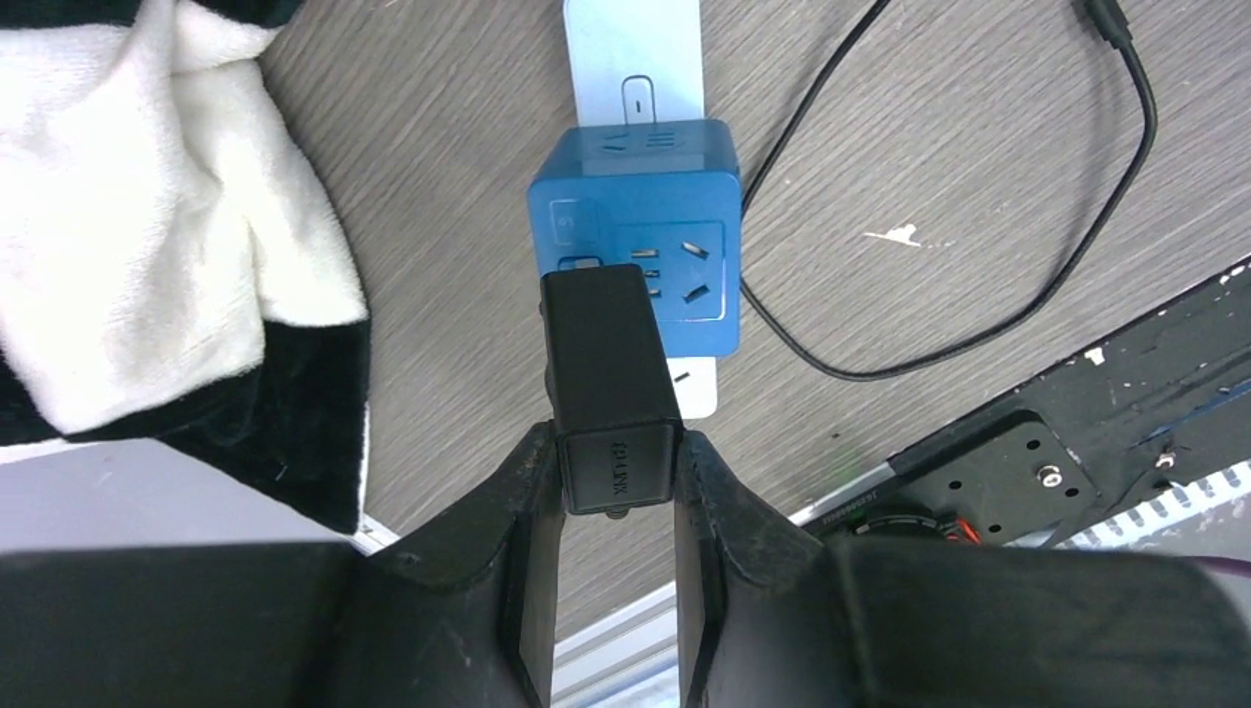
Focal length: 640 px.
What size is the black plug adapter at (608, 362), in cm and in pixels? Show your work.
True span ≈ 5.6 cm
Opposite edges: (594, 269), (630, 506)
Apparent span = √((630 − 594)² + (506 − 269)²) = 240 px
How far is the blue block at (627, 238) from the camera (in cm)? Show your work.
True span ≈ 5.8 cm
Opposite edges: (534, 238), (741, 238)
Apparent span = 741 − 534 = 207 px
Depth = focal length × true span / apparent span = 640 × 5.8 / 207 = 17.9 cm
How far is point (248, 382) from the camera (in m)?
0.28
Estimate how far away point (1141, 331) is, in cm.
27.3
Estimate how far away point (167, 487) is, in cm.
37.5
